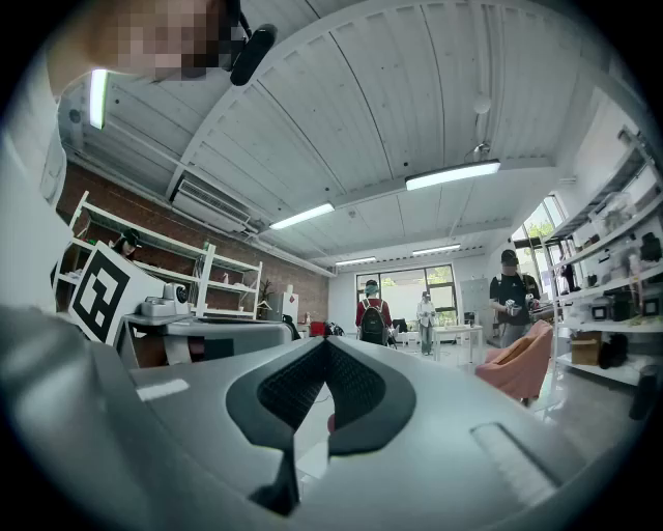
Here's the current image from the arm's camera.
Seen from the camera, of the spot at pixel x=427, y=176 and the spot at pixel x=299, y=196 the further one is the spot at pixel x=299, y=196.
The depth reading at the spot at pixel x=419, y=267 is 16.5 feet.
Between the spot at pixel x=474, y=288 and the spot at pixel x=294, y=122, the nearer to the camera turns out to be the spot at pixel x=294, y=122.
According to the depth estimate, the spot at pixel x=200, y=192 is 6.3 feet from the camera.
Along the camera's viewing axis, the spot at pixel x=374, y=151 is 5.1 feet out.
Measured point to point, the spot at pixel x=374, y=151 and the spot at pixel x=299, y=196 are 4.3 feet apart.
